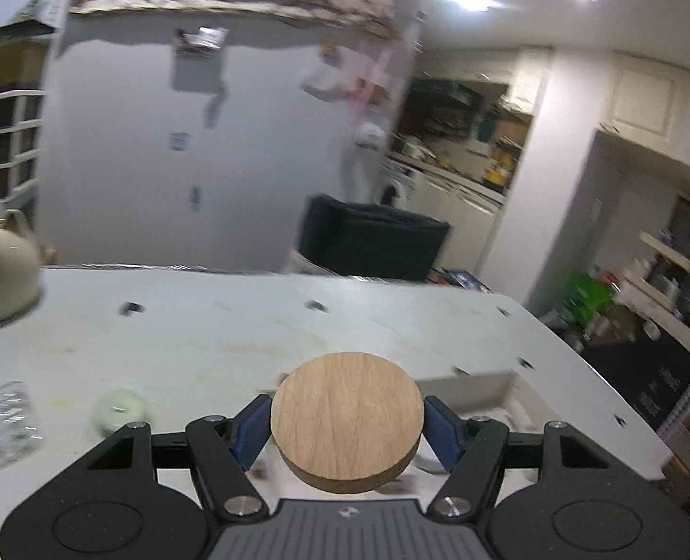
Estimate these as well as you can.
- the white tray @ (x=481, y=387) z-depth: 15 in.
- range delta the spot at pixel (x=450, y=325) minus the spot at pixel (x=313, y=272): -7 in.
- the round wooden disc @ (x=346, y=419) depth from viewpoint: 5 in.
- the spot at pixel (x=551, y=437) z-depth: 3 in.
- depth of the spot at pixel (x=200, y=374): 13 in.
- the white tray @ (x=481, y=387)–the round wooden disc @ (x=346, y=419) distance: 12 in.
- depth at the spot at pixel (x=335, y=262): 30 in.
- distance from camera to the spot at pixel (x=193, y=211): 40 in.
